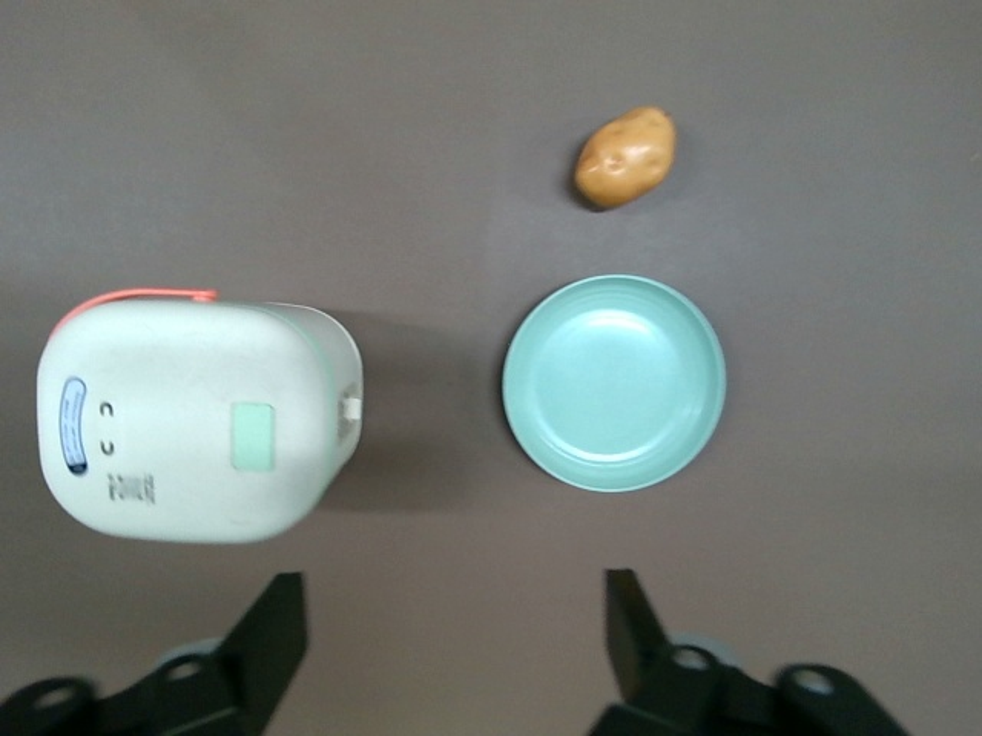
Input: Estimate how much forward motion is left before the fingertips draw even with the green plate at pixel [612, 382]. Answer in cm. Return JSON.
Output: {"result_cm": 39.4}
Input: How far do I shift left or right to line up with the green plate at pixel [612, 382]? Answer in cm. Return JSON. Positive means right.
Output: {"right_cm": 11.4}
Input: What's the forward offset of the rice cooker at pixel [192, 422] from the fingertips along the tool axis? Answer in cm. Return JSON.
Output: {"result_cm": 21.5}
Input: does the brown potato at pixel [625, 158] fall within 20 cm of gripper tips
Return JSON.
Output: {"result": false}
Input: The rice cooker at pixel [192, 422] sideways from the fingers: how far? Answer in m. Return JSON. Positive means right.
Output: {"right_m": -0.184}
